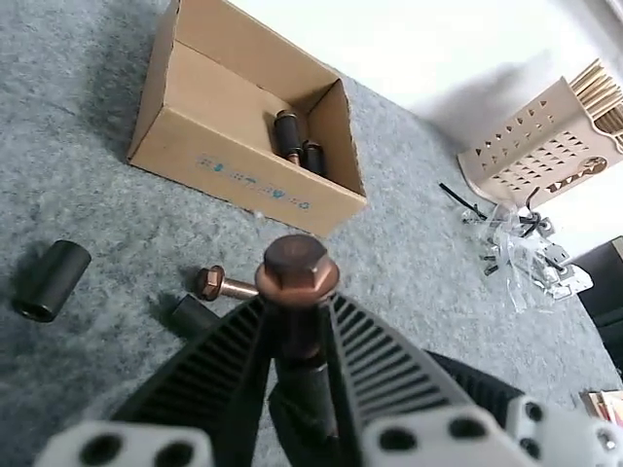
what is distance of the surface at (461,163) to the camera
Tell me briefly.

57.0 centimeters.

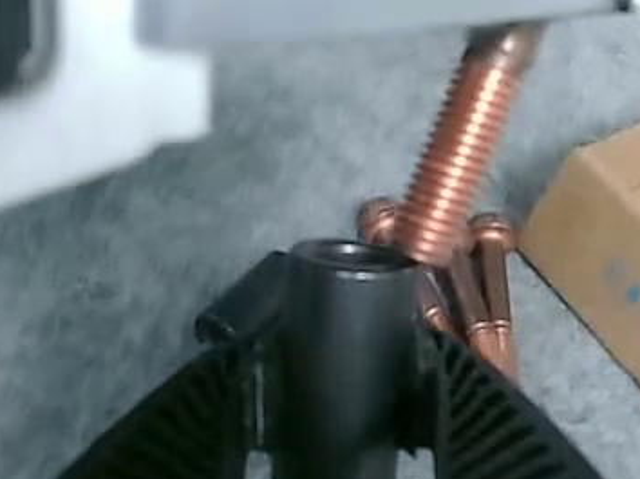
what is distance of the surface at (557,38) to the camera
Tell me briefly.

41.5 centimeters.

